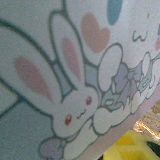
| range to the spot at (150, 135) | 0.536 m |
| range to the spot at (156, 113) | 0.541 m |
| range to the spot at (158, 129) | 0.536 m |
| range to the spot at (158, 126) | 0.537 m |
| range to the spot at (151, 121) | 0.546 m |
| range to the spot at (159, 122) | 0.537 m |
